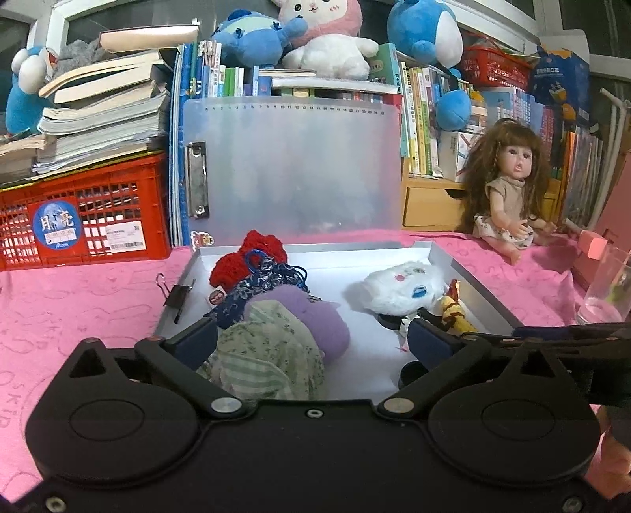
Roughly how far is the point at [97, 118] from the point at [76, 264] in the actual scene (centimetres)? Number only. 21.8
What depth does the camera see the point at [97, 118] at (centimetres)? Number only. 27.3
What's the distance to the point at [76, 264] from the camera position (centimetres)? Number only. 33.7
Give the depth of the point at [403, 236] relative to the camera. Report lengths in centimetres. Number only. 44.8
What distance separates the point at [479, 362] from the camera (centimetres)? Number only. 7.5
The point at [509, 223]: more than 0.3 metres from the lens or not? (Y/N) Y
